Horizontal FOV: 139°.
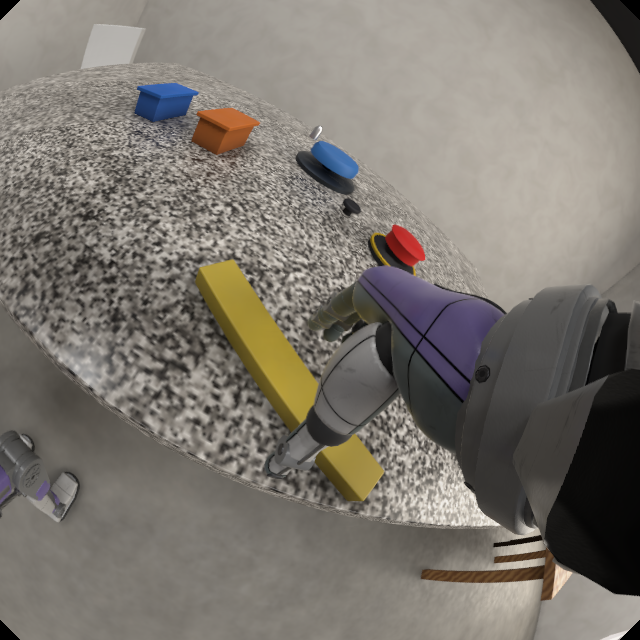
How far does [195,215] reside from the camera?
264mm

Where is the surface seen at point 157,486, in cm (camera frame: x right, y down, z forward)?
(-52.6, 53.9, 62.2)

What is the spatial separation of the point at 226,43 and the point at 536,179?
4.33 m

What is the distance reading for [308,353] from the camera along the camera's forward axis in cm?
25.6

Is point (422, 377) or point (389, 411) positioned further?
point (389, 411)

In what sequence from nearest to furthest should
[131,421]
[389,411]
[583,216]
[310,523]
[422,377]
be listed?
1. [422,377]
2. [131,421]
3. [389,411]
4. [310,523]
5. [583,216]

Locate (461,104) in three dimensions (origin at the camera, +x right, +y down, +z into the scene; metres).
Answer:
(1.610, -2.451, 1.986)

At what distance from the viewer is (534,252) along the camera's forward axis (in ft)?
9.56

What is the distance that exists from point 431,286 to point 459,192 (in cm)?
356.0

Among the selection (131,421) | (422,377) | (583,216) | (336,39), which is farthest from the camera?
(583,216)

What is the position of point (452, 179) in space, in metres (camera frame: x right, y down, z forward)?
(1.645, -1.744, 2.675)

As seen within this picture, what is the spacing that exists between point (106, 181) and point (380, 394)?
35.3 cm

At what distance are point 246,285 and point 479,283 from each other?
0.96m

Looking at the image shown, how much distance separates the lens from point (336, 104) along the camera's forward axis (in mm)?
2376

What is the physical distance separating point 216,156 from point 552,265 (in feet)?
15.10

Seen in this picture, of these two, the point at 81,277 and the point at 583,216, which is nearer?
the point at 81,277

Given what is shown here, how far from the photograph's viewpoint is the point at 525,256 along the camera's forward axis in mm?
3010

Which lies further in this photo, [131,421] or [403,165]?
[403,165]

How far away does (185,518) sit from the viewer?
2.007 ft

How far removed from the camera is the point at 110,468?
558mm

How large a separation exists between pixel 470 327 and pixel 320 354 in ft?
0.69

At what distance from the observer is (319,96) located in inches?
91.93

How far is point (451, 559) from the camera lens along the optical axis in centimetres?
99.9
